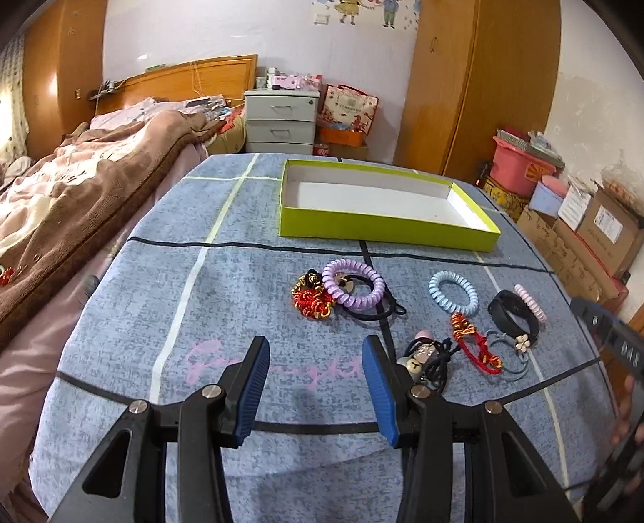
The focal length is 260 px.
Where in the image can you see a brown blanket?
(68, 189)

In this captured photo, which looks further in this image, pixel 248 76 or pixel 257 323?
pixel 248 76

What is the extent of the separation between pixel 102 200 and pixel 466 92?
131.8 centimetres

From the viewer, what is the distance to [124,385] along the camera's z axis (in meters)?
0.12

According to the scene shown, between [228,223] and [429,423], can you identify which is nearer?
[429,423]

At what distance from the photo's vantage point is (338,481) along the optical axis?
0.10m

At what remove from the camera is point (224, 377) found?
8.1 centimetres

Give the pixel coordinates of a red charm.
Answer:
(312, 301)

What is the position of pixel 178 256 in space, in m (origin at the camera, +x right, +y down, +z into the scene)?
(-0.137, -0.007, 0.217)

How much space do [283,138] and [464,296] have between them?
1.33 meters

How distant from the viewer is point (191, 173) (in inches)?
14.30

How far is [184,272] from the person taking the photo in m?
0.20

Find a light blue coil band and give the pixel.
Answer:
(453, 292)

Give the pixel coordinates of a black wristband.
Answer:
(512, 312)

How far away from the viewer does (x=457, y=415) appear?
66 mm

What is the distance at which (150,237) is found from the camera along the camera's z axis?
229 millimetres

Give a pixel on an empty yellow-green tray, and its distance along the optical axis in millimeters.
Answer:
(384, 229), 258 millimeters

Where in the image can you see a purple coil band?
[354, 284]

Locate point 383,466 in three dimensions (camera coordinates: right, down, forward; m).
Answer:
(0.036, 0.114, 0.106)

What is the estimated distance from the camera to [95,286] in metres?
0.33

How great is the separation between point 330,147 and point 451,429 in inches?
66.97

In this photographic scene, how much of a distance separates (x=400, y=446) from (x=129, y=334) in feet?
0.61

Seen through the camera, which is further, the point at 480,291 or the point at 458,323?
the point at 480,291
